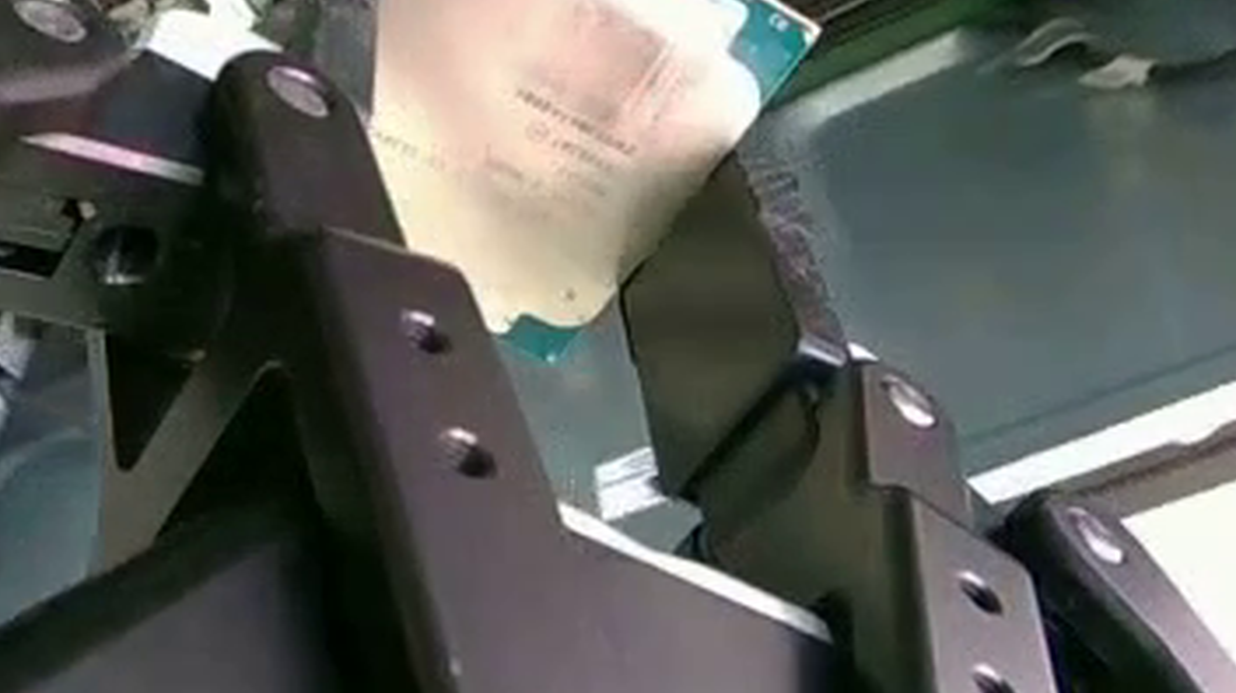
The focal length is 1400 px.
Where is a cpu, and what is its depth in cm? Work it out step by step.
Pixel: (558, 106)
Endpoints: (376, 7), (688, 195)
Apparent size = √((688 − 376)² + (195 − 7)²) = 364 px
True size ≈ 4.0 cm
Depth = focal length × true size ÷ apparent size = 1400 × 4.0 ÷ 364 = 15.4 cm
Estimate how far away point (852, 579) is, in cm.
9.8
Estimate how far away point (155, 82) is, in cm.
11.3
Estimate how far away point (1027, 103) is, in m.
0.307
